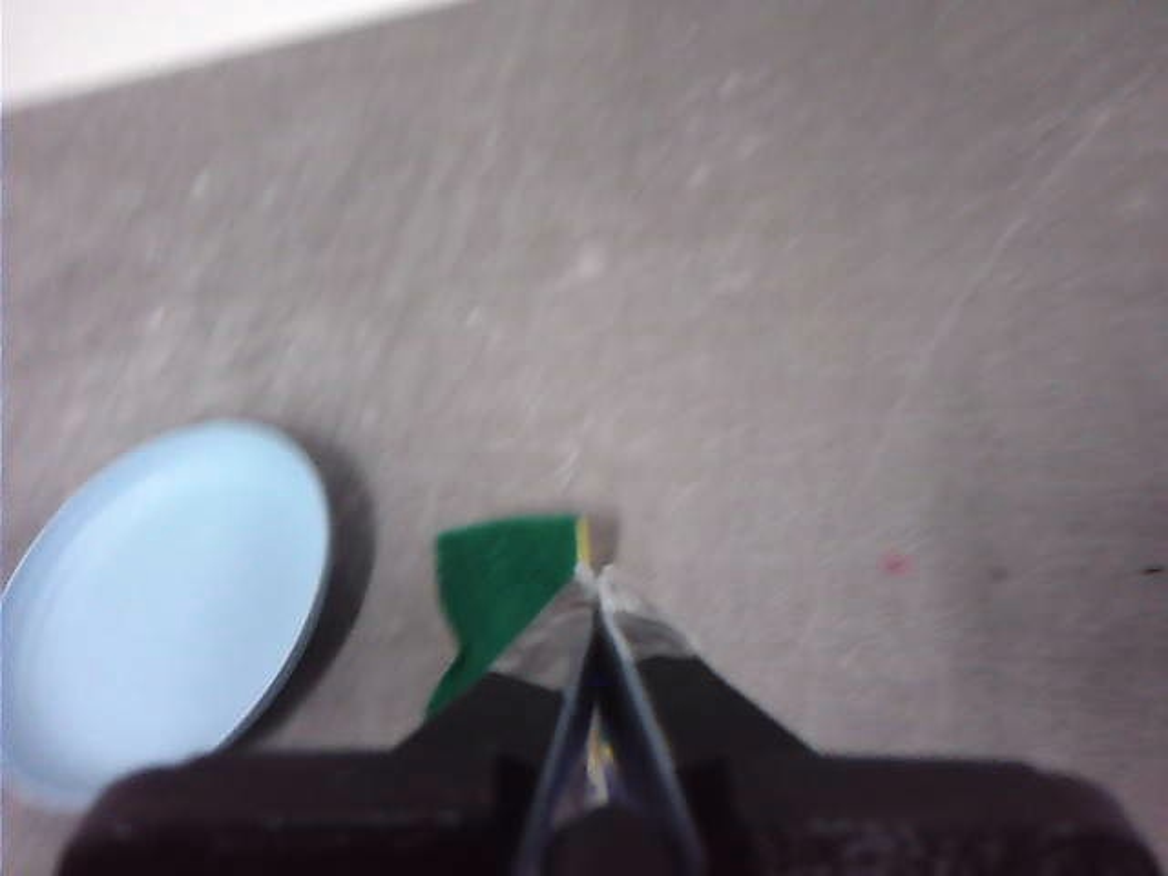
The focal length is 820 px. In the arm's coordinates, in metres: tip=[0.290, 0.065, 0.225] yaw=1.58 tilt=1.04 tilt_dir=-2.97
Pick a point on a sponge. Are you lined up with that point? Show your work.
Sponge: pixel (500, 566)
Going straight down, the gripper lands at: (749, 855)
Gap right in the image ≈ -0.089 m
Gap up in the image ≈ 0.106 m
Image right, in the arm's axes = (cos(yaw), sin(yaw)) = (cos(1.58), sin(1.58)) = (-0.009, 1.000)
Image up, in the arm's axes = (-sin(yaw), cos(yaw)) = (-1.000, -0.009)
Move = gap right × image right + gap up × image up = -0.089 × (-0.009, 1.000) + 0.106 × (-1.000, -0.009) = (-0.105, -0.090) m
Goal = tip + move = (0.290, 0.065) + (-0.105, -0.090) = (0.185, -0.025) m
Distance to move = √((-0.105)² + (-0.090)²) = 0.138 m
Lined up (within 0.02 m)? 0.138 ≥ 0.02, so no
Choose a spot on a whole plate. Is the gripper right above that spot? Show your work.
Whole plate: pixel (165, 601)
Going straight down, the gripper lands at: (749, 855)
Gap right in the image ≈ -0.289 m
Gap up in the image ≈ 0.130 m
Image right, in the arm's axes = (cos(yaw), sin(yaw)) = (cos(1.58), sin(1.58)) = (-0.009, 1.000)
Image up, in the arm's axes = (-sin(yaw), cos(yaw)) = (-1.000, -0.009)
Move = gap right × image right + gap up × image up = -0.289 × (-0.009, 1.000) + 0.130 × (-1.000, -0.009) = (-0.127, -0.290) m
Goal = tip + move = (0.290, 0.065) + (-0.127, -0.290) = (0.163, -0.225) m
Distance to move = √((-0.127)² + (-0.290)²) = 0.317 m
Lined up (within 0.02 m)? 0.317 ≥ 0.02, so no
